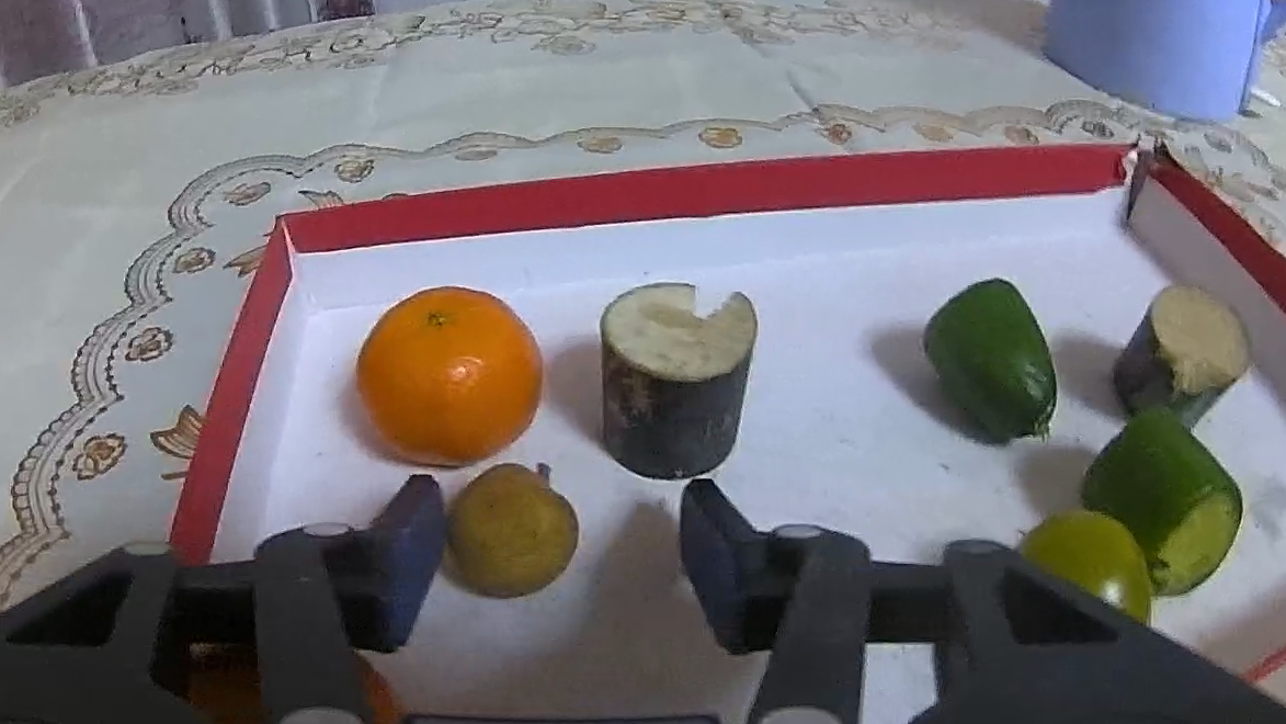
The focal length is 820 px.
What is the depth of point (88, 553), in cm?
17.4
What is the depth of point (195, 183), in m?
0.34
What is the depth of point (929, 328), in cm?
19.9
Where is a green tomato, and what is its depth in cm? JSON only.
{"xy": [1090, 564], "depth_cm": 12.3}
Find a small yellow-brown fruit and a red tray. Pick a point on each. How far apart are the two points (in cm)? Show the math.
Small yellow-brown fruit: at (514, 531), depth ≈ 15.5 cm
Red tray: at (695, 178), depth ≈ 24.7 cm
Gap in the image plane ≈ 9.6 cm
Depth gap = 24.7 - 15.5 = 9.2 cm
Total distance = √(gap in the image plane² + depth gap²) = √(9.6² + 9.2²) = 13.3 cm
